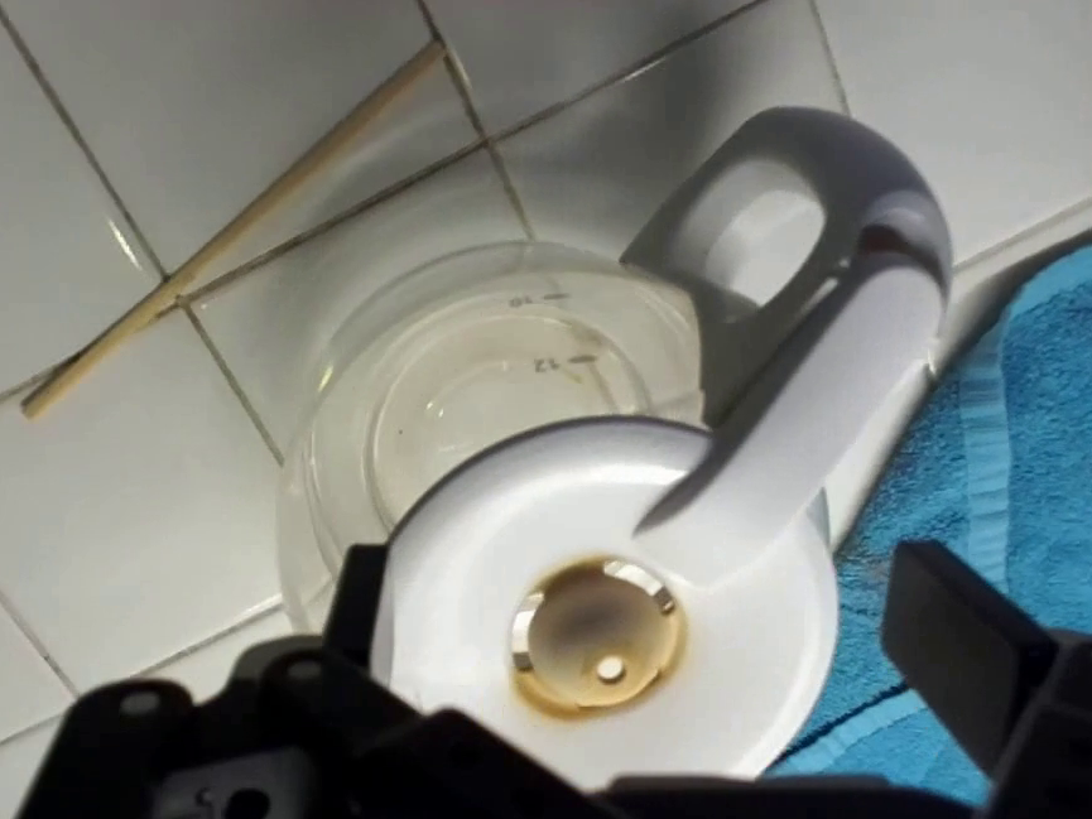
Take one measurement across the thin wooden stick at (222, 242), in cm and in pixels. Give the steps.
Physical span ≈ 17.8 cm
Endpoints: (27, 415), (443, 47)
Apparent span = sqrt((443 - 27)^2 + (415 - 47)^2) = 555 px
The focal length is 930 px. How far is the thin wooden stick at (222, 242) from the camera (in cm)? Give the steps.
Distance from the camera = focal length * physical span / apparent span = 930 * 17.8 / 555 = 29.8 cm
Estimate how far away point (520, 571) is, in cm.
18.9
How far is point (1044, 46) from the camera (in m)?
0.300
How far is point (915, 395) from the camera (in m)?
0.339
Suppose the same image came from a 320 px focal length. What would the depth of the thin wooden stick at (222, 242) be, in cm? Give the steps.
Distance from the camera = focal length * physical span / apparent span = 320 * 17.8 / 555 = 10.3 cm
